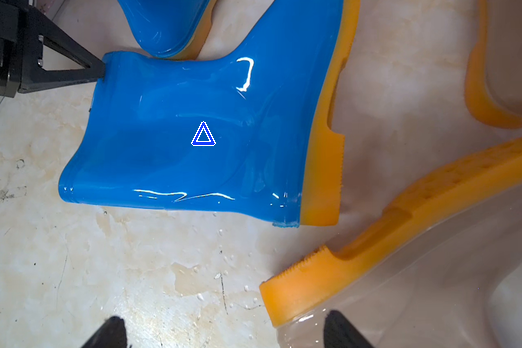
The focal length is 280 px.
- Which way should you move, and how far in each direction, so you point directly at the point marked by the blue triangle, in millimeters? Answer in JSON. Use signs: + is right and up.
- {"right_mm": -22, "up_mm": 5}
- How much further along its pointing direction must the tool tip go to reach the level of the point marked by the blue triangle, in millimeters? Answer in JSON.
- {"result_mm": 181}
